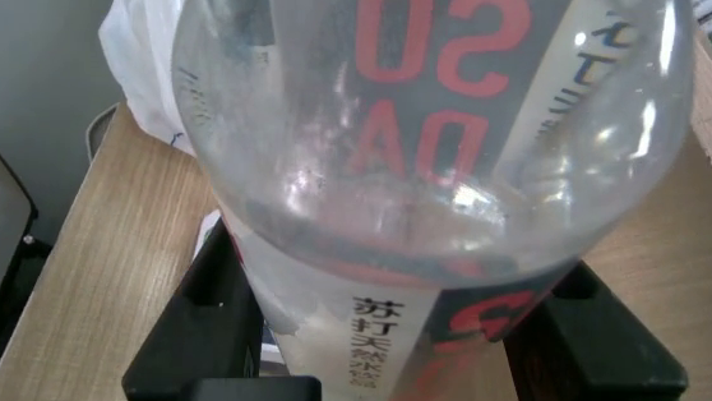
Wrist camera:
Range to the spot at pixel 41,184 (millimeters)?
Roughly 905 millimeters.

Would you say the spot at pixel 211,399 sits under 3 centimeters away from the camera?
No.

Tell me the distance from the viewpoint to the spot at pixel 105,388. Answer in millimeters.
Its depth is about 228 millimeters.

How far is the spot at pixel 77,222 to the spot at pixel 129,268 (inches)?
About 1.7 inches.

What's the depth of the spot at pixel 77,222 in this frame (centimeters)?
Roughly 25.1 centimeters from the viewpoint.

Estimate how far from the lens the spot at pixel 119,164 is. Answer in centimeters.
It's about 28.1 centimeters away.

